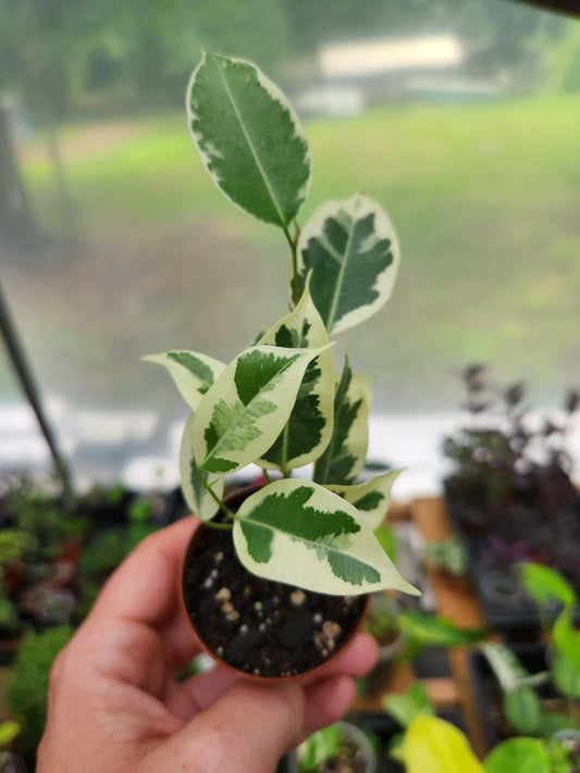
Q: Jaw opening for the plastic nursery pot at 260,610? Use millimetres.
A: For the plastic nursery pot at 260,610, the width is 53 mm.
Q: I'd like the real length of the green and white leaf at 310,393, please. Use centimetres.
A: Measured along its longest side, the green and white leaf at 310,393 is about 4.4 cm.
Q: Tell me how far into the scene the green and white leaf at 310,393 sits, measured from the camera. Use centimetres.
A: The green and white leaf at 310,393 lies at roughly 20.0 cm from the camera.
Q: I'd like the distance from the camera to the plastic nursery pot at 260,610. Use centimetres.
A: Seen from the camera, the plastic nursery pot at 260,610 lies at a depth of 23.6 cm.
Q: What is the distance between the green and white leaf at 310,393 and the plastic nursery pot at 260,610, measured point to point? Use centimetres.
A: The real-world distance between the green and white leaf at 310,393 and the plastic nursery pot at 260,610 is approximately 7.4 cm.
